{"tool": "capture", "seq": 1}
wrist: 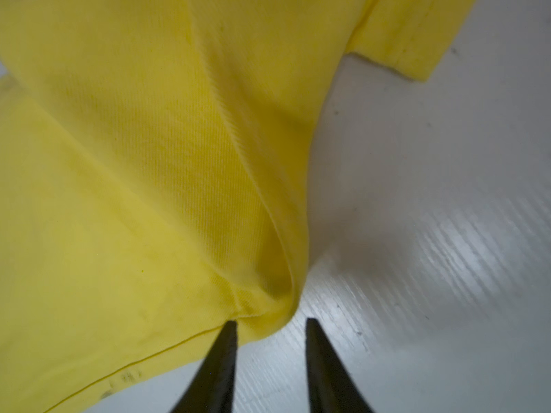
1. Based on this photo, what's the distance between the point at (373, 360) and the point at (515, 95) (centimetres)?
Around 11.8 cm.
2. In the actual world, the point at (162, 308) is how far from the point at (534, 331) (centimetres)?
My estimate is 18.0 cm.
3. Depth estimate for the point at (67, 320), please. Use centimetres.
Approximately 17.0 cm.
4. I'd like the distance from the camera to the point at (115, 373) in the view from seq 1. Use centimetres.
Roughly 17.0 cm from the viewpoint.
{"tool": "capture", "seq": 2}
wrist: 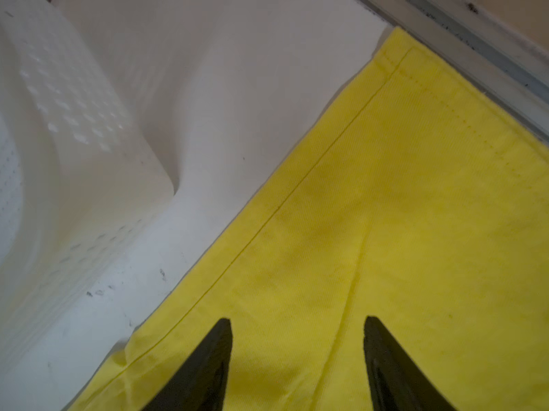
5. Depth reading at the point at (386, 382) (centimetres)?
7.3 cm from the camera.
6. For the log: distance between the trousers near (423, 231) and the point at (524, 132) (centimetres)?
That's roughly 7.2 cm.
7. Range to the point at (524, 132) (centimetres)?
Maybe 11.4 cm.
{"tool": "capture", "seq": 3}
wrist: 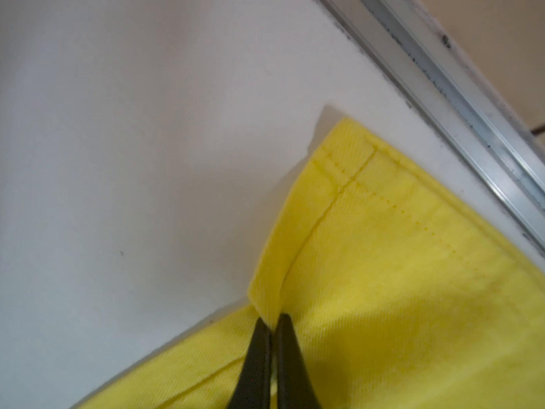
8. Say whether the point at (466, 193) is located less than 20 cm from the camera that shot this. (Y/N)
Y
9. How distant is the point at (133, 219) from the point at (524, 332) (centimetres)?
Somewhere around 16.6 cm.
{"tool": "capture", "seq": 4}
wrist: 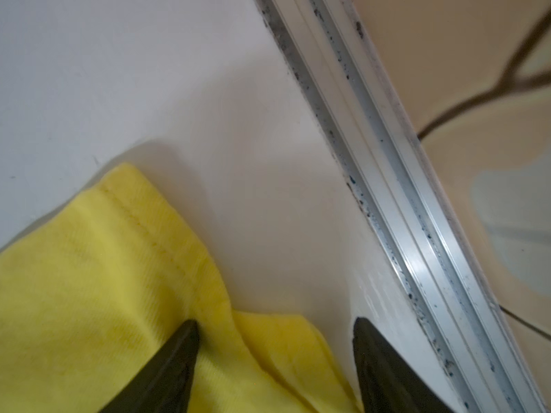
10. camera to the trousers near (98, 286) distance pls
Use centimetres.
I'd say 9.3 cm.
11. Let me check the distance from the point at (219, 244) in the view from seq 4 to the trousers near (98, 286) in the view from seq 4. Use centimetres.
5.1 cm
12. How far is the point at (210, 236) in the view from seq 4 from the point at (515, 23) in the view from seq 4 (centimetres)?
The distance is about 14.1 cm.
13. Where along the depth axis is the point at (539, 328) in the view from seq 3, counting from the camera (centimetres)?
9.5 cm from the camera.
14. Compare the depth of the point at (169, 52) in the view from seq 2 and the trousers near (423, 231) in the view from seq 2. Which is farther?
The point at (169, 52) in the view from seq 2 is farther.
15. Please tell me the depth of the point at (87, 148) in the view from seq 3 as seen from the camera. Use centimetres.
It's about 9.2 cm away.
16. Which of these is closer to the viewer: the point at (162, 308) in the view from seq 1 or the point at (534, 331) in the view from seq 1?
The point at (534, 331) in the view from seq 1 is in front.
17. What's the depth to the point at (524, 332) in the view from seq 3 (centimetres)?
Somewhere near 9.5 cm.
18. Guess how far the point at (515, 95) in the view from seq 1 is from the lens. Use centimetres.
Roughly 8.7 cm.
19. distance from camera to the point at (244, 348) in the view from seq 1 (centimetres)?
Estimated at 14.2 cm.
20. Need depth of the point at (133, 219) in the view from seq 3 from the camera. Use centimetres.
The point at (133, 219) in the view from seq 3 sits about 9.5 cm away.
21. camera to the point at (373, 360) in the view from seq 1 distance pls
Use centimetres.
Maybe 11.6 cm.
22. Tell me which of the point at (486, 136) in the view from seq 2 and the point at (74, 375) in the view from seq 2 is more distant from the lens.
The point at (74, 375) in the view from seq 2 is the more distant one.
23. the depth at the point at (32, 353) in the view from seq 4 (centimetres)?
Approximately 9.2 cm.
